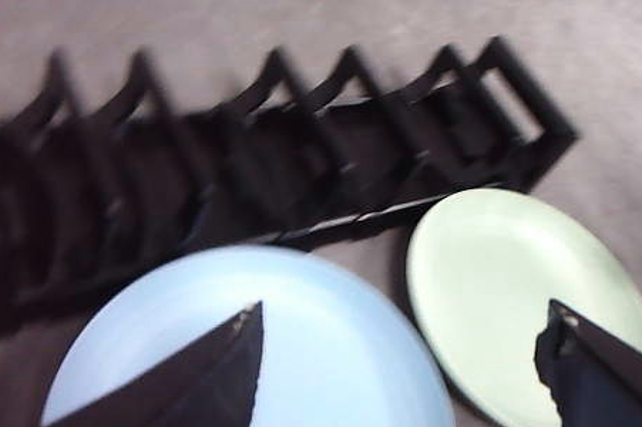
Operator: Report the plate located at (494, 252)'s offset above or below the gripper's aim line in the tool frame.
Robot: Down 143 mm
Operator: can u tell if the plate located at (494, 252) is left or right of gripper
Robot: Right
